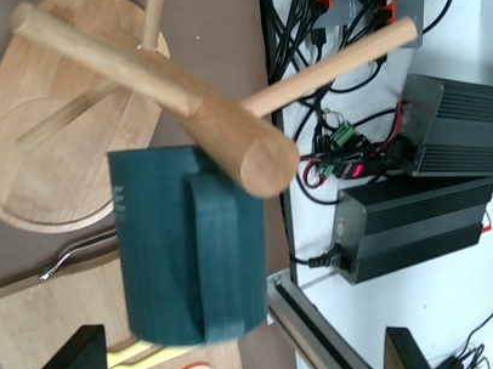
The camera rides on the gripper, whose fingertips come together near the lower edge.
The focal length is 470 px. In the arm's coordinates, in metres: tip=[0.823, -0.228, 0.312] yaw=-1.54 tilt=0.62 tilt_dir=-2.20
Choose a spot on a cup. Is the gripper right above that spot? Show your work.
Cup: pixel (186, 244)
Going straight down, the gripper lands at: (196, 282)
Offset right in the image ~ 0.002 m
Offset up in the image ~ 0.009 m
Image right, in the arm's axes = (cos(yaw), sin(yaw)) = (cos(-1.54), sin(-1.54)) = (0.031, -1.000)
Image up, in the arm's axes = (-sin(yaw), cos(yaw)) = (1.000, 0.031)
Move = offset right * image right + offset up * image up = 0.002 * (0.031, -1.000) + 0.009 * (1.000, 0.031) = (0.009, -0.002) m
Target = tip + move = (0.823, -0.228) + (0.009, -0.002) = (0.832, -0.230) m
Distance to move = sqrt(0.009**2 + (-0.002)**2) = 0.009 m
Lined up (within 0.02 m)? 0.009 < 0.02, so yes
